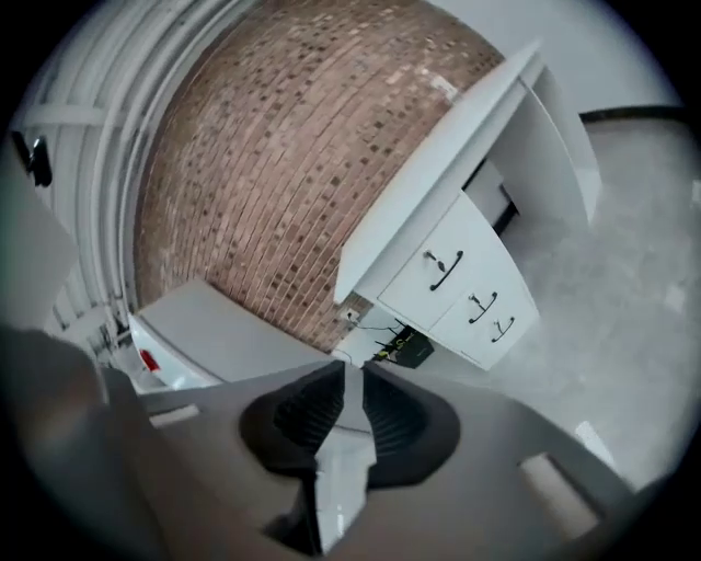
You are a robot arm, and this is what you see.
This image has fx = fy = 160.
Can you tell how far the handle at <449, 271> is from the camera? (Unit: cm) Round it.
About 36 centimetres
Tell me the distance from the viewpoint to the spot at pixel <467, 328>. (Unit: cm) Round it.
About 44 centimetres
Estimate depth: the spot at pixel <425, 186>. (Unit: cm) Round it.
About 25 centimetres
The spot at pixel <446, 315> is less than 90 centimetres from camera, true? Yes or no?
Yes
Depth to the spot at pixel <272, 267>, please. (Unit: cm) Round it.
About 99 centimetres
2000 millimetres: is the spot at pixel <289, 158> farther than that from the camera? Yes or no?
No
